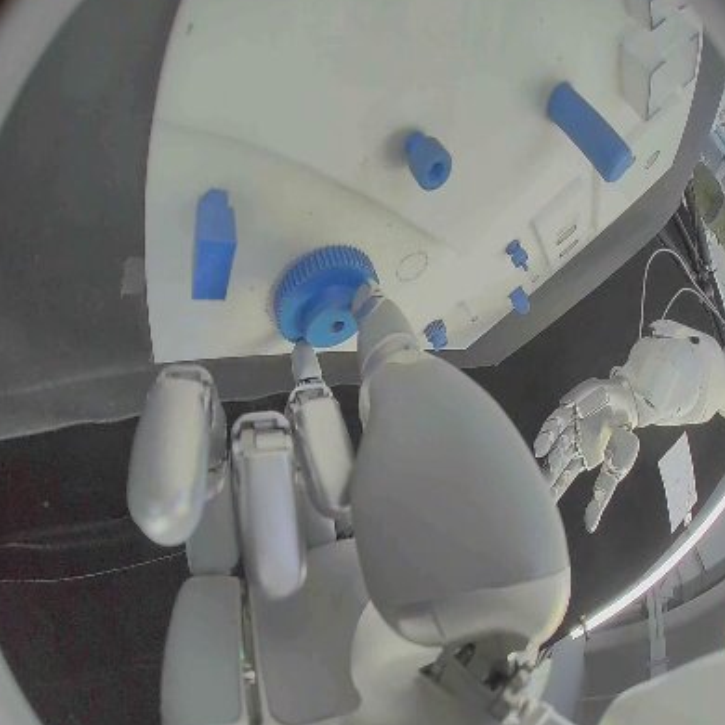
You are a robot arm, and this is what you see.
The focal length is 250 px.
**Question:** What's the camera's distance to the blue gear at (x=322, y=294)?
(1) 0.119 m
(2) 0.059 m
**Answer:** 1

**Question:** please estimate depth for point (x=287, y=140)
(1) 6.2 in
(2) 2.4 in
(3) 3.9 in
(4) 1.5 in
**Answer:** 2

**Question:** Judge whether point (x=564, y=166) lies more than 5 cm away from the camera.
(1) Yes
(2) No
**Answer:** 1

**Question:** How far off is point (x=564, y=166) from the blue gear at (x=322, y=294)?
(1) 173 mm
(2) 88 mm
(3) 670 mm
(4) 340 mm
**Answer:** 1

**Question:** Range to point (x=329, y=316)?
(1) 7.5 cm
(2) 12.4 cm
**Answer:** 2

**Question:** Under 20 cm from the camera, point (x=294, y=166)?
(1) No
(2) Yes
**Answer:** 2

